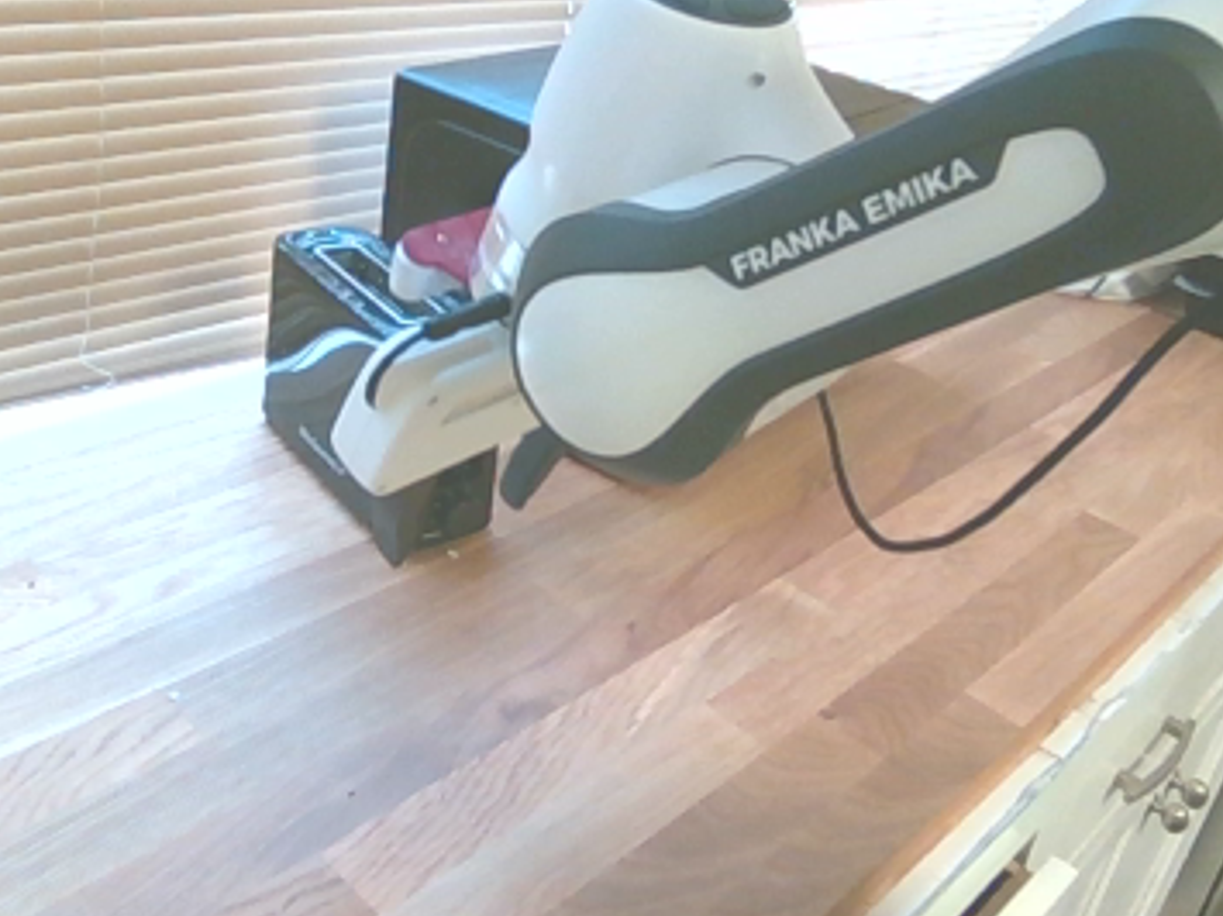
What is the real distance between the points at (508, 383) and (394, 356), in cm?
7.7
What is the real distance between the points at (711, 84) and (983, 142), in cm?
16.0
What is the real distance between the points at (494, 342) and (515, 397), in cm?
4.5
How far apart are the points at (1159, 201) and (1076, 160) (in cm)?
2.3
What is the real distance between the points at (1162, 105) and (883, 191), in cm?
7.7
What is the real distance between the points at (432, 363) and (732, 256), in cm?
19.9
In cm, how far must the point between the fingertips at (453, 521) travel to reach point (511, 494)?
4.0
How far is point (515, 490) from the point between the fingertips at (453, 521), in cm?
4.1
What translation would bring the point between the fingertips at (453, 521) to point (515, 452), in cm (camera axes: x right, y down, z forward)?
3.3, -3.7, 1.0
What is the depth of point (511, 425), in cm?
66.1
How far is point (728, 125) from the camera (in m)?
0.523
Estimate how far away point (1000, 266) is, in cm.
38.1
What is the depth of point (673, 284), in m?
0.437
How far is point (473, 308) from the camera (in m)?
0.590
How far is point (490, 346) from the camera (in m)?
0.603
